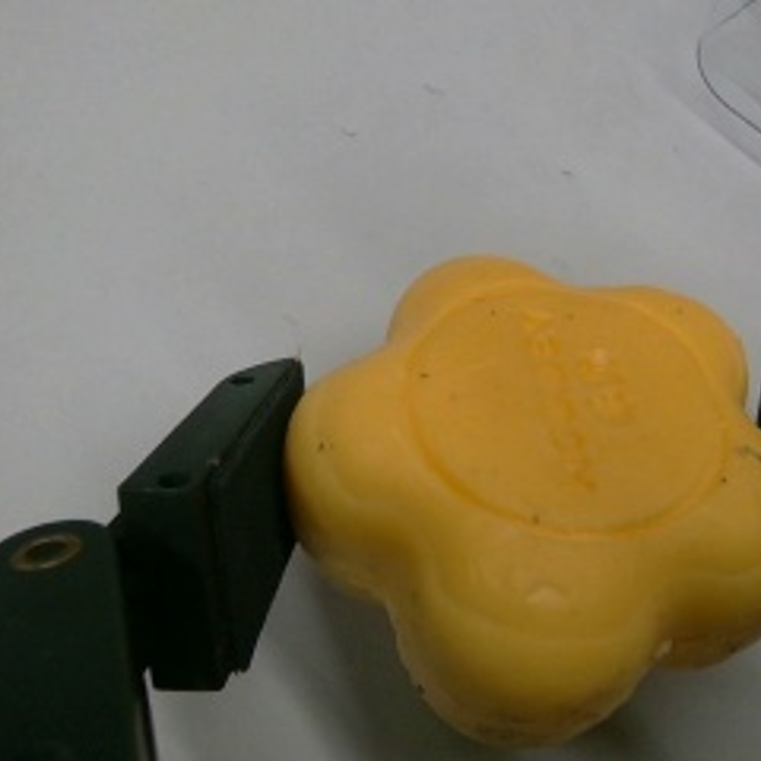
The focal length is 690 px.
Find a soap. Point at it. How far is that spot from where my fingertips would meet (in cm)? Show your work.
Where the fingertips would meet: at (525, 420), depth ≈ 11.2 cm
Soap: at (546, 483), depth ≈ 7.0 cm
Forward = object depth − fingertip depth = 7.0 − 11.2 = -4.2 cm
Right of the fingertips ≈ -0.1 cm
Down from the fingertips ≈ 0.4 cm
Straight-line distance = √(forward² + right² + down²) = √((-4.2)² + (-0.1)² + 0.4²) = 4.2 cm
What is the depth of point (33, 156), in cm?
14.0
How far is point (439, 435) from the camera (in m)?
0.072
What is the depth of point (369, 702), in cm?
10.2
